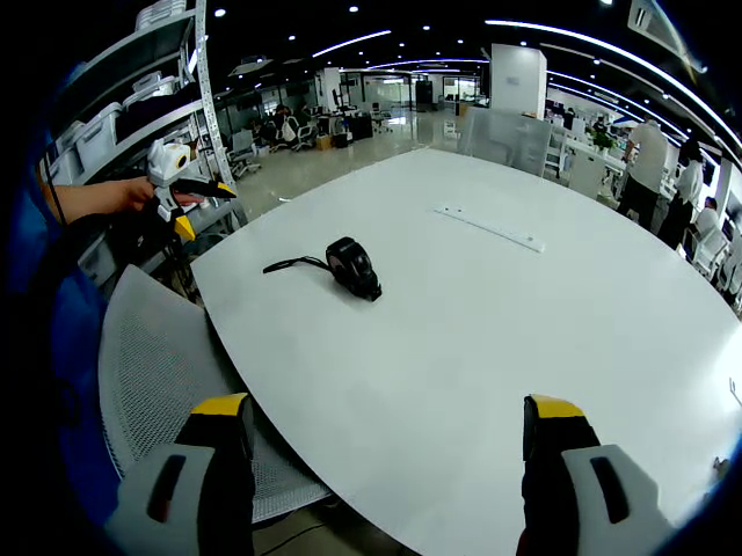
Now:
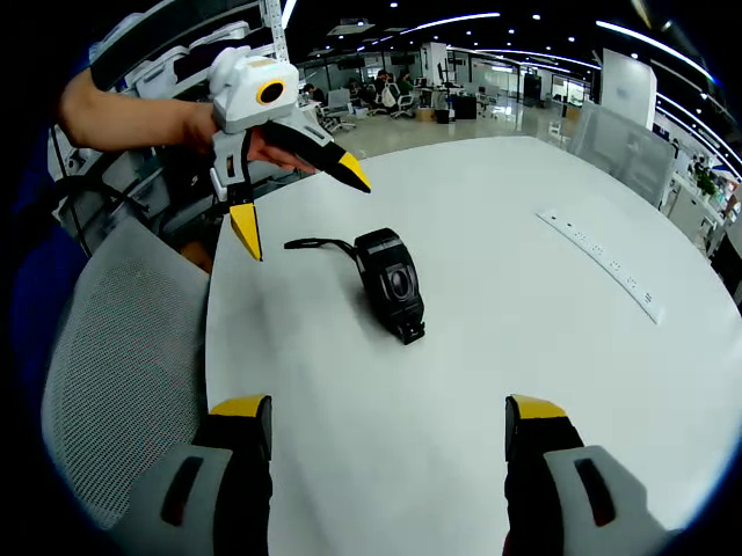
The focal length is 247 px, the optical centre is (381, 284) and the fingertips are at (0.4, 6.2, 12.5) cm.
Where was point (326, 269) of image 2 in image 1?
[302, 278]
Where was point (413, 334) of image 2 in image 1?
[375, 293]
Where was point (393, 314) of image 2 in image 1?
[362, 283]
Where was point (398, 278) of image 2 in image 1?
[361, 259]
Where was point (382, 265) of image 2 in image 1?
[350, 256]
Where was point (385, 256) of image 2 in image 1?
[351, 250]
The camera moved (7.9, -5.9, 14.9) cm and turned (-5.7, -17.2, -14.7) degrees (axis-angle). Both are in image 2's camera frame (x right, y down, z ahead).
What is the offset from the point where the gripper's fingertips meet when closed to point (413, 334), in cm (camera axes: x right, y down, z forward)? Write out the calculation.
Same point in image 1: (375, 293)
Lens distortion: small
Without the rotation = (375, 293) rotated by (5.7, 17.2, 14.7) degrees = (451, 276)
Parallax in y = 276 - 334 = -58 px
Pixels from centre = 276 - 284 = -8 px
Depth = (focal length × move down - pixels from centre × move ahead) / parallax = (247 × (-5.9) - (-8) × 14.9) / (-58) = (-1457.3 - (-119.2)) / (-58) = -1338.1 / (-58) = 23.1 cm
Right of the camera = (x - centre x) × depth / focal length = (413 - 381) × 23.1 / 247 = 3.0 cm
Down from the camera = (y - centre y) × depth / focal length = (334 - 284) × 23.1 / 247 = 4.7 cm
Offset = (right, down, depth) - fingertips = (3.0, 4.7, 23.1) - (0.4, 6.2, 12.5) = (2.6, -1.5, 10.6) cm
Between the fingers? no
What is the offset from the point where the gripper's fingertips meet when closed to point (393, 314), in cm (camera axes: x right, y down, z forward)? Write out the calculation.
Same point in image 1: (362, 283)
Lens distortion: small
Without the rotation = (362, 283) rotated by (5.7, 17.2, 14.7) degrees = (441, 263)
Parallax in y = 263 - 314 = -51 px
Pixels from centre = 263 - 284 = -21 px
Depth = (focal length × move down - pixels from centre × move ahead) / parallax = (247 × (-5.9) - (-21) × 14.9) / (-51) = (-1457.3 - (-312.9)) / (-51) = -1144.4 / (-51) = 22.4 cm
Right of the camera = (x - centre x) × depth / focal length = (393 - 381) × 22.4 / 247 = 1.1 cm
Down from the camera = (y - centre y) × depth / focal length = (314 - 284) × 22.4 / 247 = 2.7 cm
Offset = (right, down, depth) - fingertips = (1.1, 2.7, 22.4) - (0.4, 6.2, 12.5) = (0.7, -3.5, 9.9) cm
Between the fingers? no
